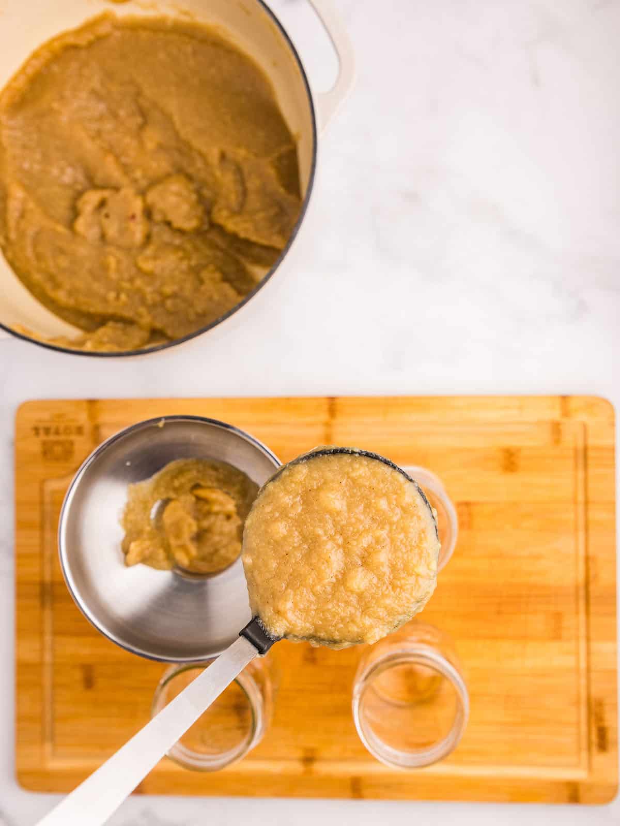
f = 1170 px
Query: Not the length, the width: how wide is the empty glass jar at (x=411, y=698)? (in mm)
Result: 87 millimetres
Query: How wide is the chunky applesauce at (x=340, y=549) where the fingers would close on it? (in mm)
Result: 92 millimetres
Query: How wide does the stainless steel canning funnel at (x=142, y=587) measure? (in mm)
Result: 137 millimetres
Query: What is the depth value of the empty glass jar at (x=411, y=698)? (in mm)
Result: 695 millimetres
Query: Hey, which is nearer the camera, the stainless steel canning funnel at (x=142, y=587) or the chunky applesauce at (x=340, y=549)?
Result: The chunky applesauce
